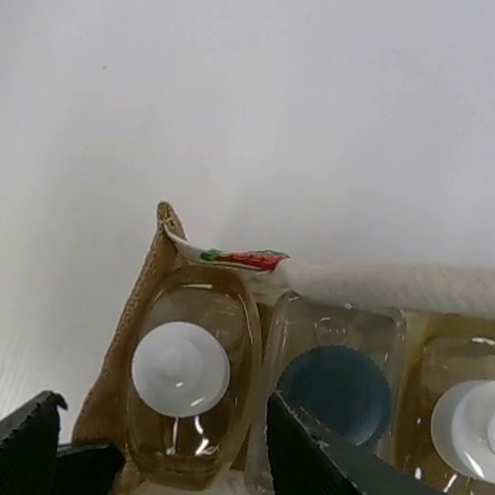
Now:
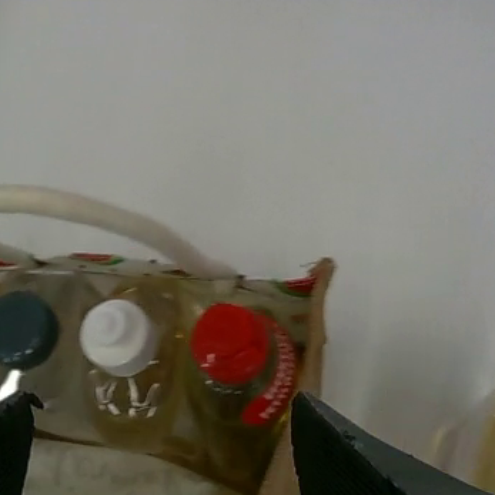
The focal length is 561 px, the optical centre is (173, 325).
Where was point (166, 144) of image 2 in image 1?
[333, 69]
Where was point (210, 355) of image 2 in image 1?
moved
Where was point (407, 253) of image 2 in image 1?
out of view
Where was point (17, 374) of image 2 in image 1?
hidden
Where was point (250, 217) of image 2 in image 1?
[447, 181]
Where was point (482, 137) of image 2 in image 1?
out of view
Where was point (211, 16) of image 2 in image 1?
out of view
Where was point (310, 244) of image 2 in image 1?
out of view
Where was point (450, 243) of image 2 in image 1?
out of view
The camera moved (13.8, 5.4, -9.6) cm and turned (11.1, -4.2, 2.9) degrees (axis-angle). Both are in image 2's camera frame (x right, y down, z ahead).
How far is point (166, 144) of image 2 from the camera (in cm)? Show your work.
Same point in image 1: (333, 69)
Lens distortion: small
With the camera's turn undone = (333, 69) rotated by (-11.1, 4.2, -2.9) degrees = (356, 179)
Parallax in x = 356 - 166 = 190 px
Pixels from centre = 356 - 173 = 183 px
Depth = (focal length · move right - pixels from centre · move ahead) / parallax = (561 · 13.8 - 183 · (-9.6)) / 190 = (7741.8 - (-1756.8)) / 190 = 9498.6 / 190 = 50.0 cm
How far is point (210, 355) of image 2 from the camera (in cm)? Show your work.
Same point in image 1: it moved, so can't triangulate
Estimated depth ≈ 21.1 cm
